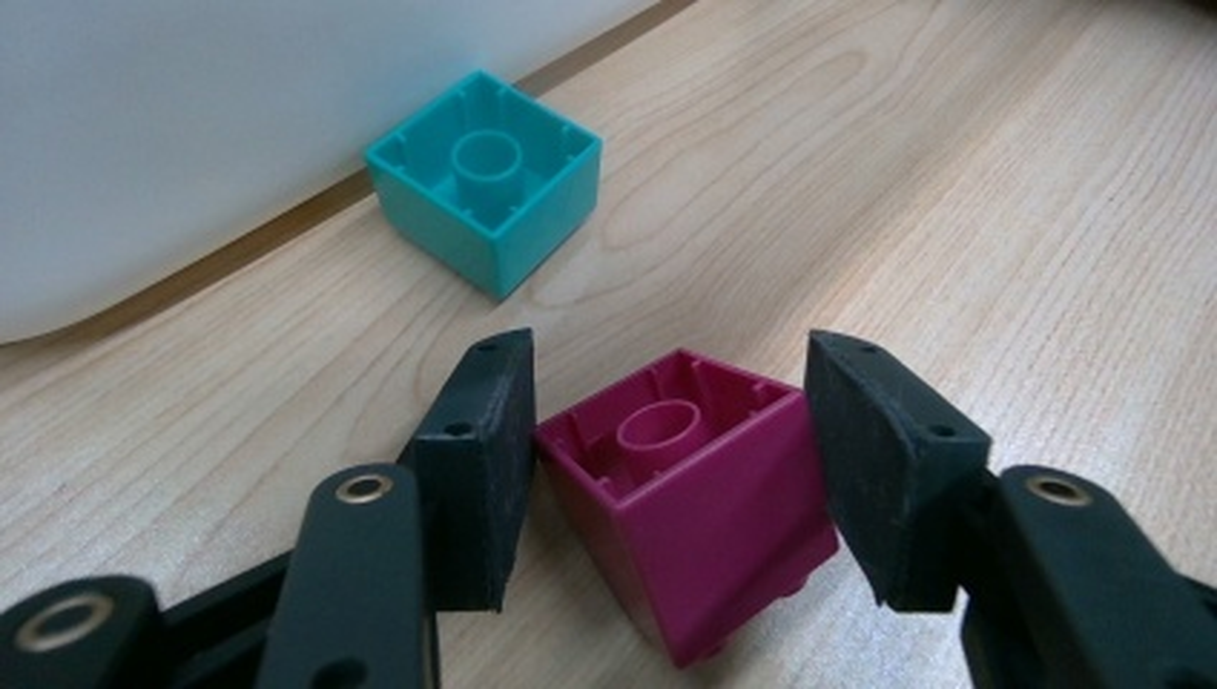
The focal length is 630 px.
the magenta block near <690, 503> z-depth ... 7.2 cm
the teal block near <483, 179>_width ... 3.6 cm
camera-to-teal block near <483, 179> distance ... 11.4 cm
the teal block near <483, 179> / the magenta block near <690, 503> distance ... 7.2 cm
